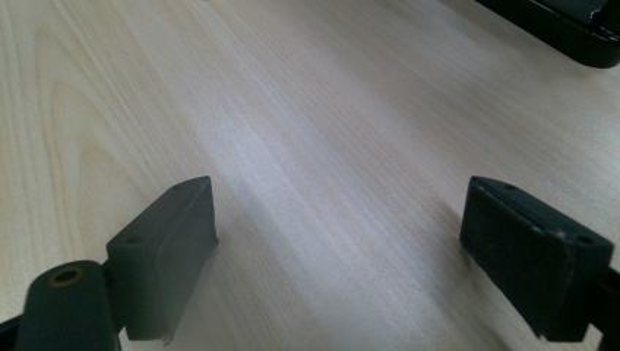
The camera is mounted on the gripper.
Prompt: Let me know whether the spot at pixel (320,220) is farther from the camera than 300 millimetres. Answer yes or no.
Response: No

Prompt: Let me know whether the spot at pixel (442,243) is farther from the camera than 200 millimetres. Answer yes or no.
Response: No

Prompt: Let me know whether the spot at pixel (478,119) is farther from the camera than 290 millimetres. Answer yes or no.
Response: No

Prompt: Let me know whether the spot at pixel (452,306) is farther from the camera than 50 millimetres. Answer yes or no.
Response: Yes

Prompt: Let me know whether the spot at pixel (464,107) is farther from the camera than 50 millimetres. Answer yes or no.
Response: Yes

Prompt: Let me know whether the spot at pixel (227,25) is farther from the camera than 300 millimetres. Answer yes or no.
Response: No

